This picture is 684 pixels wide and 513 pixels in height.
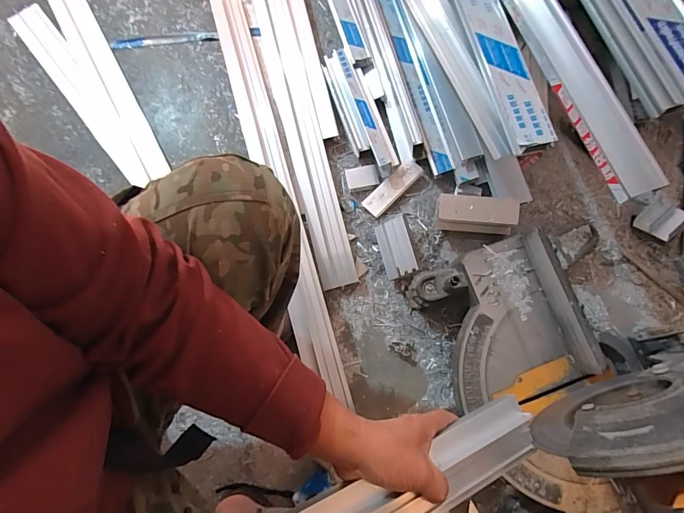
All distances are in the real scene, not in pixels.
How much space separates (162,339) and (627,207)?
2.767 feet

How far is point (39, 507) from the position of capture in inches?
8.31

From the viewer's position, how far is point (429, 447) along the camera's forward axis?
0.38 meters

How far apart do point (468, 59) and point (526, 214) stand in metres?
0.31

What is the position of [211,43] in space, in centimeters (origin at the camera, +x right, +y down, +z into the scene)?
(-28.4, -47.1, 90.0)

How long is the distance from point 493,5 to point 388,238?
1.413ft

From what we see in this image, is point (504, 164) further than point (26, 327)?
Yes

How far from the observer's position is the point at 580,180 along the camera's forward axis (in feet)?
2.52

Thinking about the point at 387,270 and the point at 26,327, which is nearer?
the point at 26,327

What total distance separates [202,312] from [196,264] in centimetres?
4.1

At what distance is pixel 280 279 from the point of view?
17.33 inches

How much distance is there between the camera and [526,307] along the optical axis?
0.60 meters

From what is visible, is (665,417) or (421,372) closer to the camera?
(665,417)

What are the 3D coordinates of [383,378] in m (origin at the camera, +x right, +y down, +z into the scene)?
(0.080, 0.228, 0.736)

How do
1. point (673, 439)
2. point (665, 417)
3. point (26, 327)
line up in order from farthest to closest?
point (665, 417) → point (673, 439) → point (26, 327)

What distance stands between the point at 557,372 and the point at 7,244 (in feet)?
2.13

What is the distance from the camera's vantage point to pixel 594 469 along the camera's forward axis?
32.2 centimetres

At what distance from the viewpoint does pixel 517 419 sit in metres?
0.42

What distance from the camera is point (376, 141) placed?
75.2cm

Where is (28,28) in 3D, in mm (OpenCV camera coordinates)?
(-676, -496, 920)

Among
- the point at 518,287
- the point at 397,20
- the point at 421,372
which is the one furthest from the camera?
the point at 397,20

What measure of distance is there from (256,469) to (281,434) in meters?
0.44

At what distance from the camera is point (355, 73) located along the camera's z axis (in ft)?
2.66
